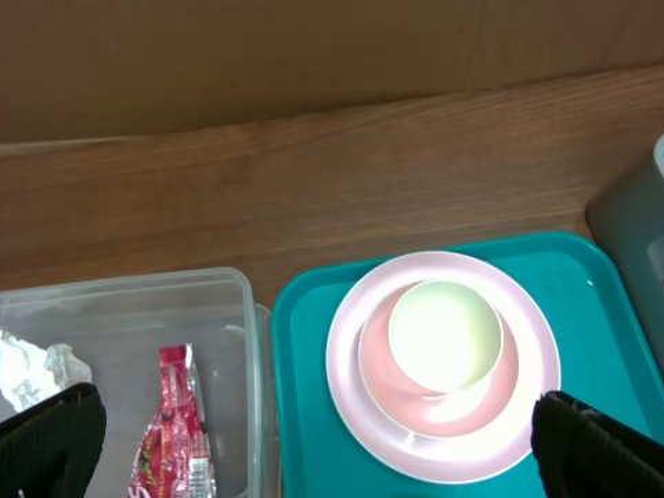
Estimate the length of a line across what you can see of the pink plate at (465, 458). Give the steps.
True size: about 18.2 cm
Opposite edges: (394, 467), (486, 265)
Apparent size = sqrt((486 - 394)^2 + (467 - 265)^2) = 222 px
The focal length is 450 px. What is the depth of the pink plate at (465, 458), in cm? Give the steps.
Depth = focal length * true size / apparent size = 450 * 18.2 / 222 = 36.9 cm
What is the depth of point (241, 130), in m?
0.512
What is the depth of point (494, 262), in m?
0.409
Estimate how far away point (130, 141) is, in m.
0.528
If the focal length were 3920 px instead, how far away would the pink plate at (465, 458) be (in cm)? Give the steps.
Depth = focal length * true size / apparent size = 3920 * 18.2 / 222 = 321.4 cm
